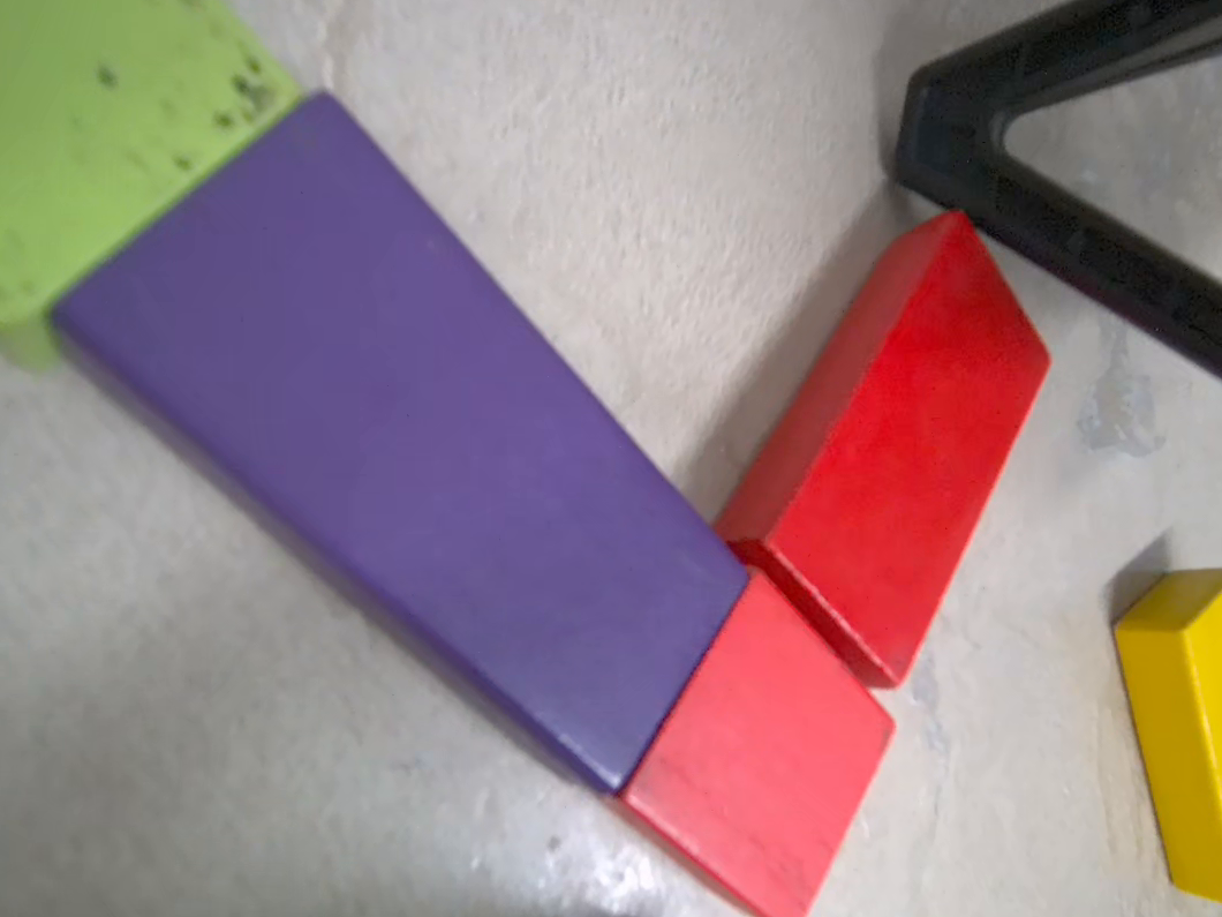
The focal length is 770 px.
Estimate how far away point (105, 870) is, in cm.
6.7
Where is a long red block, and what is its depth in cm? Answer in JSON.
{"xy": [891, 441], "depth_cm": 10.6}
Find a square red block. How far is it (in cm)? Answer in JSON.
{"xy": [759, 759], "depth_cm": 9.0}
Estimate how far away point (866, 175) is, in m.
0.122
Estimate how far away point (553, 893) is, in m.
0.089
